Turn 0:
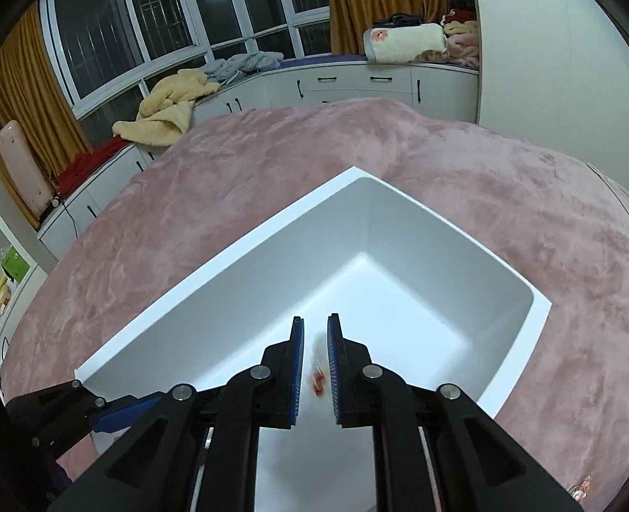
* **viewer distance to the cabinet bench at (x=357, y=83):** 49 in
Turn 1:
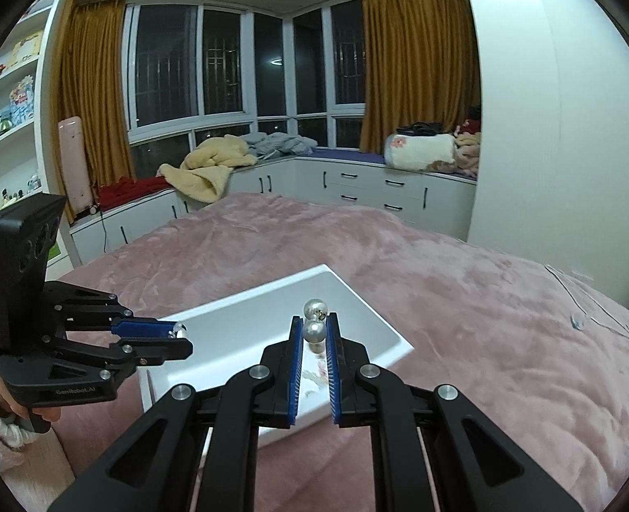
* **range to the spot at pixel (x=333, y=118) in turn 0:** 17 in
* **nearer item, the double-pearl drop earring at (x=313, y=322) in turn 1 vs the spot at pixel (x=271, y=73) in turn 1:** the double-pearl drop earring at (x=313, y=322) in turn 1
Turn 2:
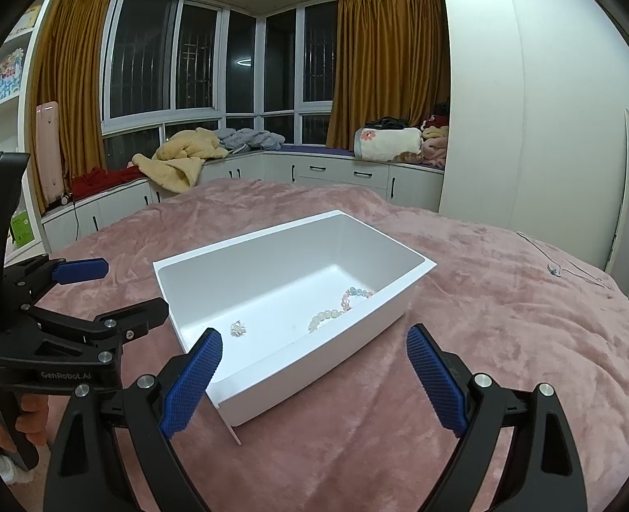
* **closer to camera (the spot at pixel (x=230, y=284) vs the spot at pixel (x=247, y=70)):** the spot at pixel (x=230, y=284)
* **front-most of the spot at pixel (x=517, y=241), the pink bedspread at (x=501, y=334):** the pink bedspread at (x=501, y=334)
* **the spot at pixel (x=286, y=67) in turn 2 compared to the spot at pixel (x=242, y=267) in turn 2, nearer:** the spot at pixel (x=242, y=267) in turn 2
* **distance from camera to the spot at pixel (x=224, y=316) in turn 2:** 13 in
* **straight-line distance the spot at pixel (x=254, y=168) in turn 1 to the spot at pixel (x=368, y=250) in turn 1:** 55 in
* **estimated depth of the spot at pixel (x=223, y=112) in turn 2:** 84 in
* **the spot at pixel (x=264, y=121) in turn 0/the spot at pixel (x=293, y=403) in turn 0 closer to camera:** the spot at pixel (x=293, y=403) in turn 0
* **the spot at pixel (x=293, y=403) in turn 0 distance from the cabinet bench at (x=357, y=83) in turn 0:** 63 in
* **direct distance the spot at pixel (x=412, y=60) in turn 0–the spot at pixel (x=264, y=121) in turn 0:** 38 in
